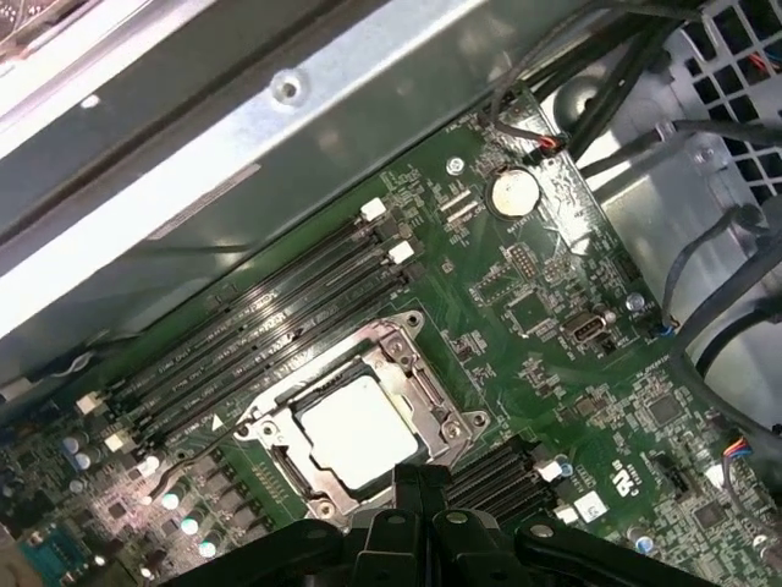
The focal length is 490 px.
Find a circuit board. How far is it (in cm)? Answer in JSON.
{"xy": [538, 307], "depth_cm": 21.9}
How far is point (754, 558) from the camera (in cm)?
23.4
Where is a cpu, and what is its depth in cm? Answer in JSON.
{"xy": [357, 428], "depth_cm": 21.8}
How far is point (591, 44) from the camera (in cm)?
21.8
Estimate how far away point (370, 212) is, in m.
0.195
